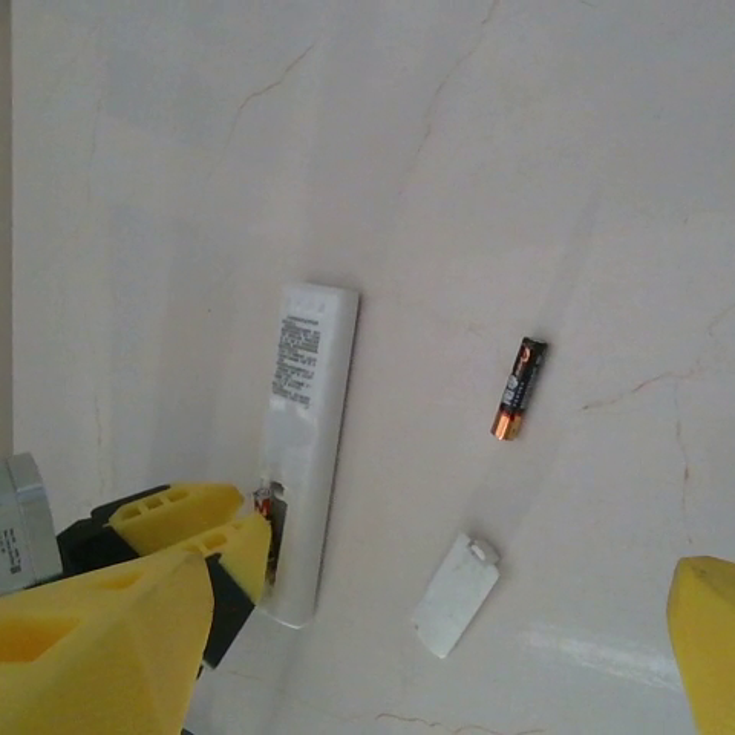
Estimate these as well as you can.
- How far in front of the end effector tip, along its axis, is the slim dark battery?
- 0.140 m
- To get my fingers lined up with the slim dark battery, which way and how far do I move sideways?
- 0.028 m right
